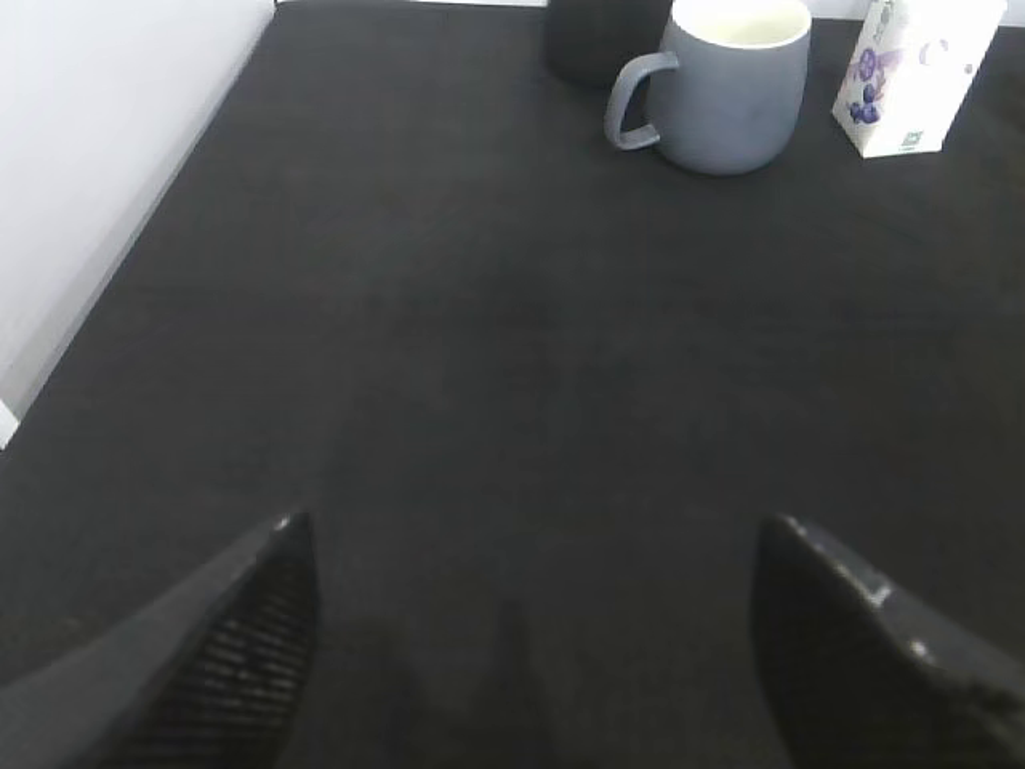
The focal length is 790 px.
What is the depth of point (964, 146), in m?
0.49
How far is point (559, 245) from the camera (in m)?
0.43
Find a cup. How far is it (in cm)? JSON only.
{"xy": [727, 71], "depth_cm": 44.0}
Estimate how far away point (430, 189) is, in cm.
46.5
